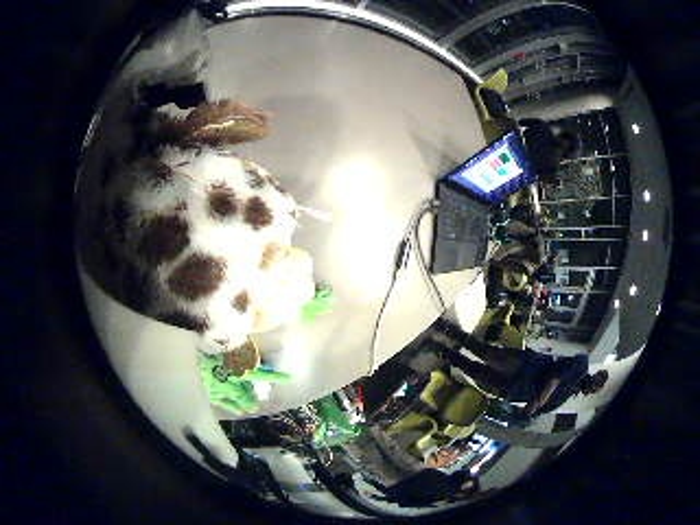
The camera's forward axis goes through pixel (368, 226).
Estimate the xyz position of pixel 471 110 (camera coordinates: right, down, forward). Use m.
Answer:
(0.487, -0.535, 0.632)

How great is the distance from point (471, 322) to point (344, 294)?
5.324ft

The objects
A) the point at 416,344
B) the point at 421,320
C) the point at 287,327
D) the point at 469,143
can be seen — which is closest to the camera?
the point at 287,327

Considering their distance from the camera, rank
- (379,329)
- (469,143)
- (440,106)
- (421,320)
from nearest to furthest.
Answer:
(379,329) → (421,320) → (440,106) → (469,143)

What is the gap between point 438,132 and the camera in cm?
45.4

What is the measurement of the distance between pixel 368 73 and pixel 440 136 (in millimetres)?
282

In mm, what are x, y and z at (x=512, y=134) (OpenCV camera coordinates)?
(305, -184, 257)

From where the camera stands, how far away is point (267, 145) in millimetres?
224

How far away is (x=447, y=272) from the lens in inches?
16.72

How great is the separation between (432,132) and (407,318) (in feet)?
1.70

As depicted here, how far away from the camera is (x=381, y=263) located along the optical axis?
33.0cm

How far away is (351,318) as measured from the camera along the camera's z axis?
289 mm

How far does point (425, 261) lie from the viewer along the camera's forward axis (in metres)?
0.40

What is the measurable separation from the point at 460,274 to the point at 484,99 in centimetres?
184.0

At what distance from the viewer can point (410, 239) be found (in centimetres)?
35.5

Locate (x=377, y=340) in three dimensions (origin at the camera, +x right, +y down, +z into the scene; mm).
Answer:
(11, 267, 311)

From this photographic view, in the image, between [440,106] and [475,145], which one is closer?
[440,106]

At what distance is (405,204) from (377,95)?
27.7cm

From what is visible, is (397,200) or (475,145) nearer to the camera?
(397,200)

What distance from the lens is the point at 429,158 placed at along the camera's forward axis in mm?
422

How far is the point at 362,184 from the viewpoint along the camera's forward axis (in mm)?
313

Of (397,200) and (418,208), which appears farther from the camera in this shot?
(418,208)

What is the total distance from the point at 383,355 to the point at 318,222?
35.1 centimetres
